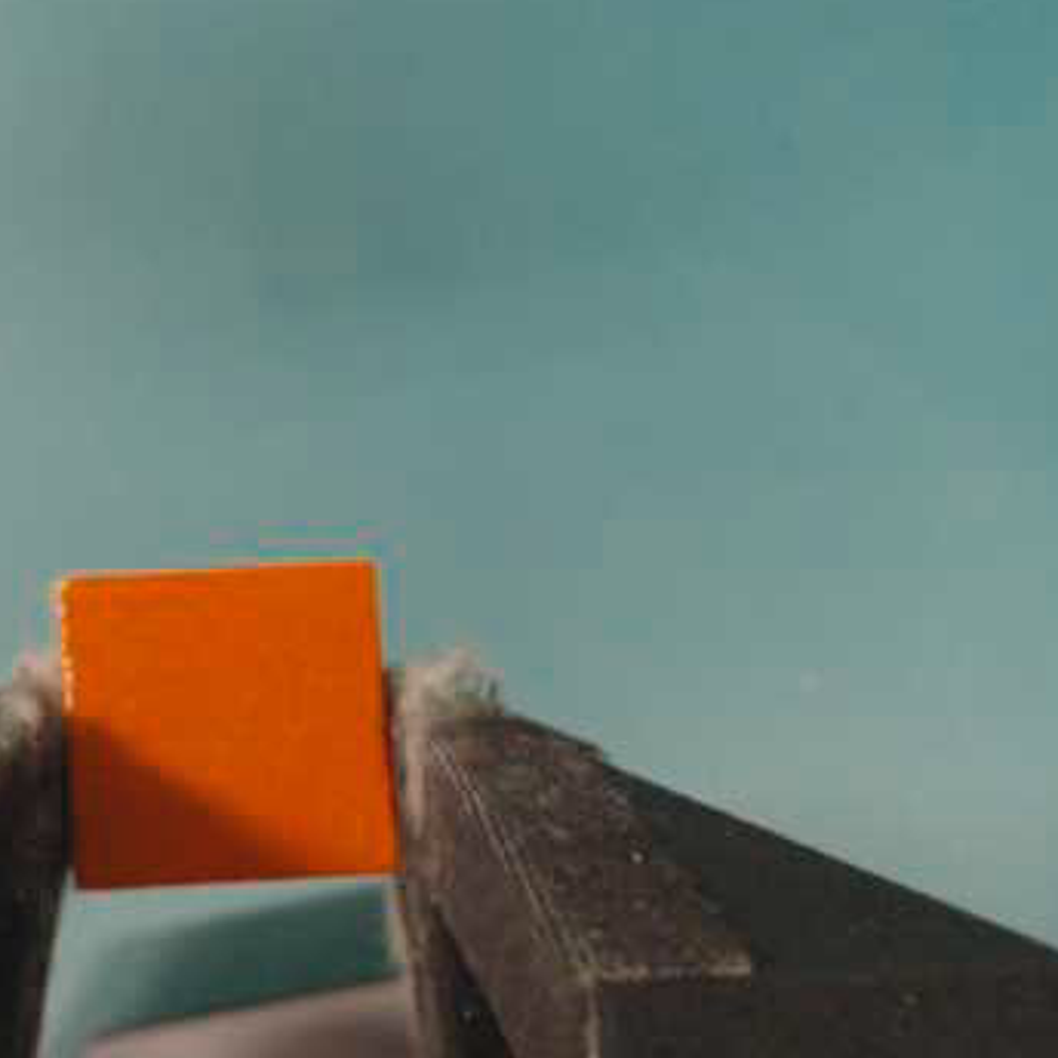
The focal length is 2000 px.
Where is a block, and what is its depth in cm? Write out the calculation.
Pixel: (229, 708)
Endpoints: (69, 734), (382, 716)
Span in pixels = √((382 − 69)² + (734 − 716)²) = 314 px
Real span ≈ 2.4 cm
Distance = focal length × real span ÷ span in pixels = 2000 × 2.4 ÷ 314 = 15.3 cm
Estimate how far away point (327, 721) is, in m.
0.156
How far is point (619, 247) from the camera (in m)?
0.353
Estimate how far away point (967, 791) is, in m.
0.343
